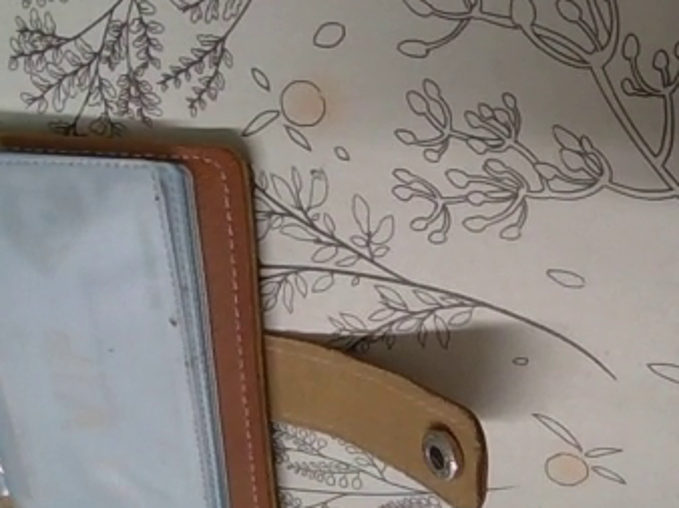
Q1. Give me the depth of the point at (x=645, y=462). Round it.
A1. Somewhere near 15 centimetres.

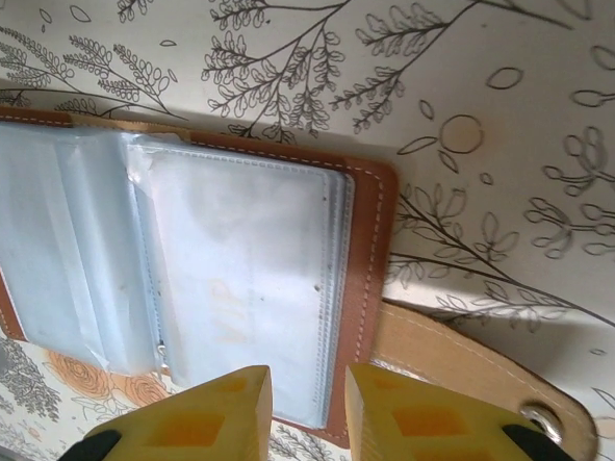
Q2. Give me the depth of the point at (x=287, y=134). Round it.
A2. Somewhere near 11 centimetres.

